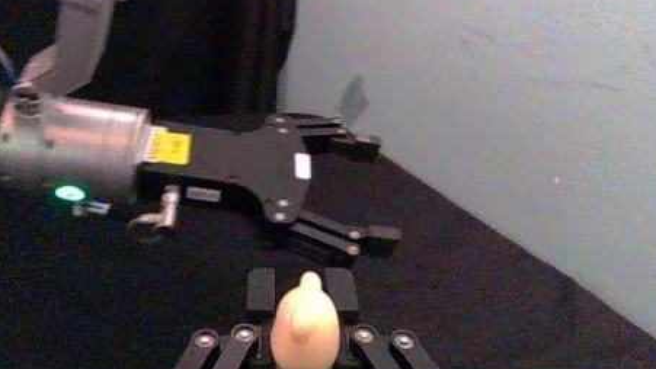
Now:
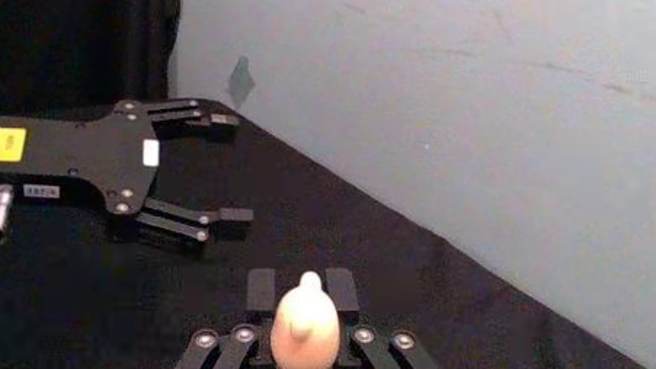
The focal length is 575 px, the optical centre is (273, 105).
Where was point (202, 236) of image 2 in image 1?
[354, 250]
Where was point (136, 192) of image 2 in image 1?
[291, 203]
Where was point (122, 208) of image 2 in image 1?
[280, 217]
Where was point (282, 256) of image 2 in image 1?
[402, 277]
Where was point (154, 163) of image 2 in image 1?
[307, 176]
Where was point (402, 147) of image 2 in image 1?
[527, 178]
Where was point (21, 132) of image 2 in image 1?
[186, 138]
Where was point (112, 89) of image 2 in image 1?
[227, 99]
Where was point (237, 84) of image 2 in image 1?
[350, 103]
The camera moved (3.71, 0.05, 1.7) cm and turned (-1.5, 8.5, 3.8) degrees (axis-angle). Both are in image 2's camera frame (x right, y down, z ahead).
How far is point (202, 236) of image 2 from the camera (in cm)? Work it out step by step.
Same point in image 1: (354, 250)
Lens distortion: small
Without the rotation = (354, 250) rotated by (1.5, -8.5, -3.8) degrees = (277, 230)
Parallax in x = 277 - 202 = 75 px
Pixels from centre = 277 - 273 = 4 px
Depth = (focal length * move right - pixels from centre * move ahead) / parallax = (575 * 3.71 - 4 * 1.7) / 75 = (2133.25 - 6.8) / 75 = 2126.45 / 75 = 28.4 cm
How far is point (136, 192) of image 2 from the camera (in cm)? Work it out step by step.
Same point in image 1: (291, 203)
Lens distortion: small
Without the rotation = (291, 203) rotated by (1.5, -8.5, -3.8) degrees = (212, 189)
Parallax in x = 212 - 136 = 76 px
Pixels from centre = 212 - 273 = -61 px
Depth = (focal length * move right - pixels from centre * move ahead) / parallax = (575 * 3.71 - (-61) * 1.7) / 76 = (2133.25 - (-103.7)) / 76 = 2236.95 / 76 = 29.4 cm
